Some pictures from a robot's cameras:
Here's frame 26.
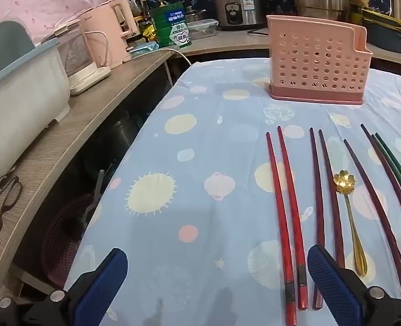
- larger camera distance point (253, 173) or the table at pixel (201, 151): The table at pixel (201, 151).
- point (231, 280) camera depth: 6.5 inches.
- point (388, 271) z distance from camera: 5.0 inches.
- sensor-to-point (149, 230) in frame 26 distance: 8.6 inches.
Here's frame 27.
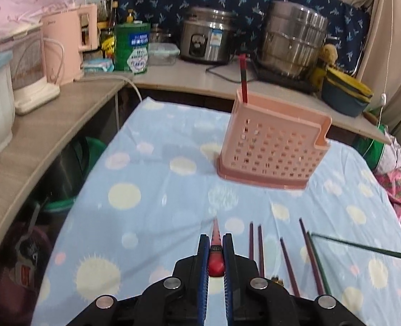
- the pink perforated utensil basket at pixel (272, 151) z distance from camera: 13.9 inches.
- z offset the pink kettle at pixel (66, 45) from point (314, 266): 8.9 inches.
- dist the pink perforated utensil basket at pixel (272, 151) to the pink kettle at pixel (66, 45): 25.0 inches.
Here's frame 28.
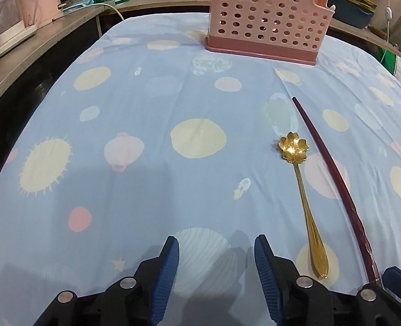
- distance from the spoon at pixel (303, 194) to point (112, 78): 9.8 inches.
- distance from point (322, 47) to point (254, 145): 14.6 inches.
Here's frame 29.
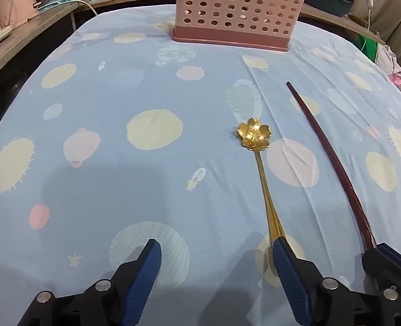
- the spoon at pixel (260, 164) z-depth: 6.4 inches.
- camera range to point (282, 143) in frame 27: 13.2 inches.
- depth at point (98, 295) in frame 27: 8.2 inches.
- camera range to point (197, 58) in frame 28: 10.9 inches.
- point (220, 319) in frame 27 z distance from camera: 8.2 inches.
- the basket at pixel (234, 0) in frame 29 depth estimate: 9.3 inches.
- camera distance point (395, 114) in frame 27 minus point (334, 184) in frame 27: 21.4 inches.
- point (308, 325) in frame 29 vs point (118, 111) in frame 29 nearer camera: Point (308, 325) in frame 29.
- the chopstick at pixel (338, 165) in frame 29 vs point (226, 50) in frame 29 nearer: The chopstick at pixel (338, 165) in frame 29.
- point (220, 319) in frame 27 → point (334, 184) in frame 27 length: 15.1 inches.
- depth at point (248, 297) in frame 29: 4.2 inches.
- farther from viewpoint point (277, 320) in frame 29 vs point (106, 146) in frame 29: Point (106, 146) in frame 29.
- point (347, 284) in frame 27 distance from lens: 9.7 inches.
